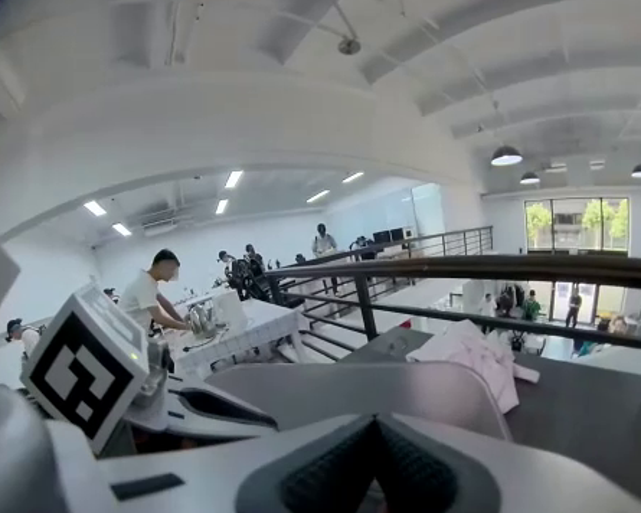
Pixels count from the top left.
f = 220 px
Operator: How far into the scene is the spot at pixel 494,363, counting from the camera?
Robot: 1.1 feet
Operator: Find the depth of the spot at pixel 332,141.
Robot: 9.6 feet
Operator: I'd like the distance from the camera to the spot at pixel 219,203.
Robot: 18.7 feet
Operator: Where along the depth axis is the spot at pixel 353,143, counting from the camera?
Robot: 10.1 feet
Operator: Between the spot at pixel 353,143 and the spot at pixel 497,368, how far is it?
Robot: 11.0 feet
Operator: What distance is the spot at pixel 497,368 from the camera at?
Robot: 1.1 feet
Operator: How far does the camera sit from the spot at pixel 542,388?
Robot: 0.9 feet
